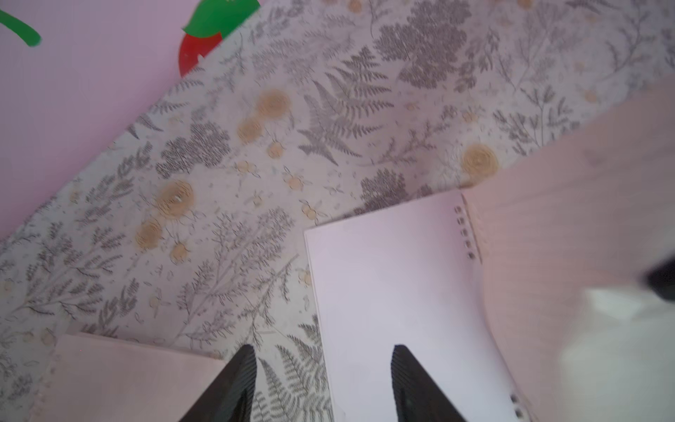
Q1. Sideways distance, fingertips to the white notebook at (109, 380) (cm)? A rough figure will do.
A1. left 19

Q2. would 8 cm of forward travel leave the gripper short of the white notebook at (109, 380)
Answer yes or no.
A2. No.

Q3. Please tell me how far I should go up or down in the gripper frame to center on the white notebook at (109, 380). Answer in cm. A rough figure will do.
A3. down 12

